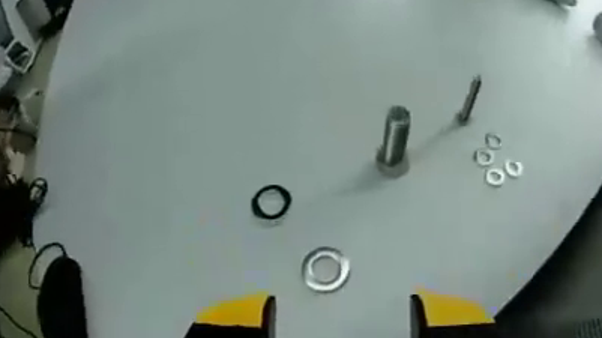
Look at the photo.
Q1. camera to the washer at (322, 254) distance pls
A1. That's 9.7 inches.

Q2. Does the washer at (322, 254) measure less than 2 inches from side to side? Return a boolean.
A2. True

